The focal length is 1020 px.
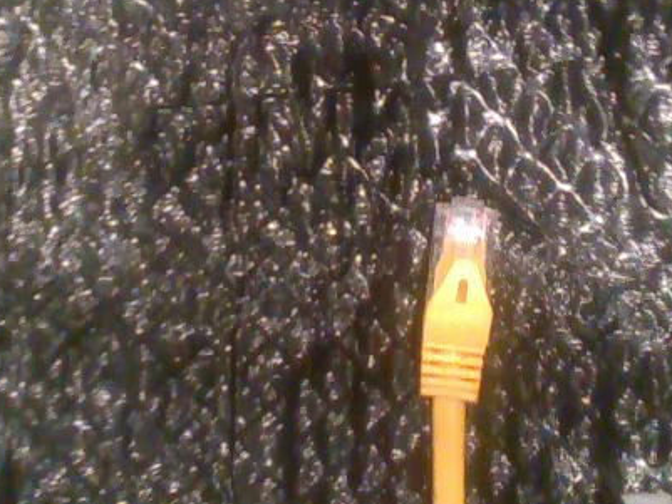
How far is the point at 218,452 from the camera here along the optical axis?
0.650 feet

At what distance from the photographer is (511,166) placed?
199 mm

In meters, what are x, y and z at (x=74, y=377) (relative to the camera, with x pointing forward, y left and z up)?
(0.196, 0.050, -0.024)

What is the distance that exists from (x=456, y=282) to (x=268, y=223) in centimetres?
3.8

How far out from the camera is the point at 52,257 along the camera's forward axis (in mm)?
194

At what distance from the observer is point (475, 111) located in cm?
19.8

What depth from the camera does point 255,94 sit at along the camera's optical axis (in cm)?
19.6

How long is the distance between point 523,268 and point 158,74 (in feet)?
0.262

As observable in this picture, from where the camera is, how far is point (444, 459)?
193 millimetres

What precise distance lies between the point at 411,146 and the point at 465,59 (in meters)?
0.020

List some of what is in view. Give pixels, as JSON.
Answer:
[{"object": "cable", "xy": [446, 483]}]

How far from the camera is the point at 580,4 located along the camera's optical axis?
0.198 metres

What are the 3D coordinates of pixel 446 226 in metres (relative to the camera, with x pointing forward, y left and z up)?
(0.198, -0.021, 0.005)

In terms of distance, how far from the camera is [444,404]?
19.0cm

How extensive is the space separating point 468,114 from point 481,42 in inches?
0.55
